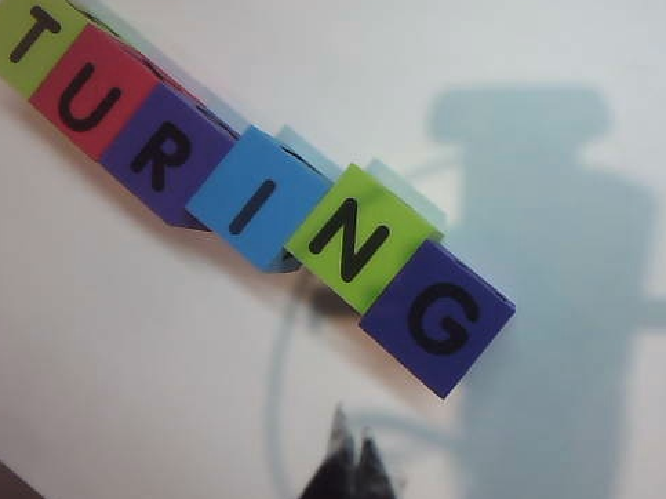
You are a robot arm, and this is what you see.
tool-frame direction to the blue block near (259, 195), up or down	Down
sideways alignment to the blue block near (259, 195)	Left by 66 millimetres
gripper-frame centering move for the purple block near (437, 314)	Right by 16 millimetres; down by 101 millimetres
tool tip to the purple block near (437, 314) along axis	146 millimetres
